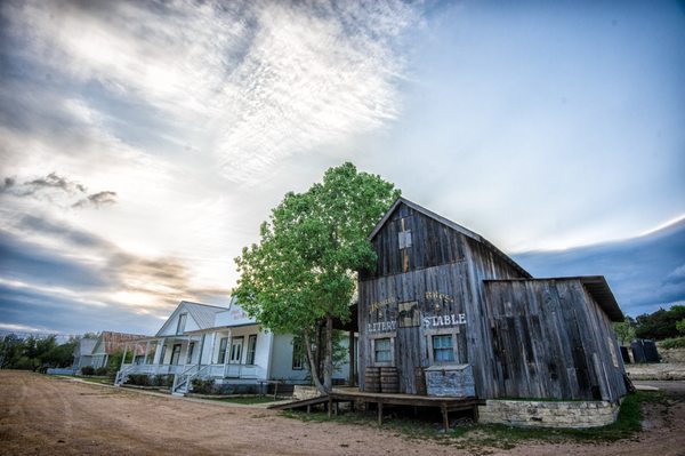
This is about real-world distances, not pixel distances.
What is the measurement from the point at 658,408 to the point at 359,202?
14.3m

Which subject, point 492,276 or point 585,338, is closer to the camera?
point 585,338

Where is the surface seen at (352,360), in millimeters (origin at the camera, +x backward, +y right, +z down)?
(-19828, 538, 7340)

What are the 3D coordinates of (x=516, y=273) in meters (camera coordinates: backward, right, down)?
(-17.34, 8.44, 2.21)

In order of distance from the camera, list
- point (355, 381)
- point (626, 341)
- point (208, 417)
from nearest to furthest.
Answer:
point (208, 417) → point (355, 381) → point (626, 341)

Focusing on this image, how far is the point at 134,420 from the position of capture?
11.0m

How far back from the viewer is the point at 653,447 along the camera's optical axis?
25.9 feet

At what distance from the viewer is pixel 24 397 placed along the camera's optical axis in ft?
51.4

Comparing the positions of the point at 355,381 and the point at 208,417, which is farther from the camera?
the point at 355,381

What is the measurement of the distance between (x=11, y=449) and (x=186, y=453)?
3043 millimetres

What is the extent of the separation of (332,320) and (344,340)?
10.9 m

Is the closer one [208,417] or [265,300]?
[208,417]

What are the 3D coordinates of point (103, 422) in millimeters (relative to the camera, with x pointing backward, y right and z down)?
(-10211, -6826, 5539)

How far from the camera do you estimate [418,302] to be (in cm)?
1448

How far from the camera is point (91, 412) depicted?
12.2 m

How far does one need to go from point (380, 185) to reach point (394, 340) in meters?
8.18

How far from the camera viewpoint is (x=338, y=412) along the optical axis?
1444 centimetres

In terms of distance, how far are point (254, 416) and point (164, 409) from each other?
3.99 metres

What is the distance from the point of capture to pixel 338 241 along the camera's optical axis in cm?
1702

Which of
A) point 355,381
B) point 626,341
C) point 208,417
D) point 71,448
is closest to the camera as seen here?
point 71,448

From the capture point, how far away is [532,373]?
1180 cm

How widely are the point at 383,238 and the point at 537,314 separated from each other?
22.7 ft

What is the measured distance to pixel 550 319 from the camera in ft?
38.9
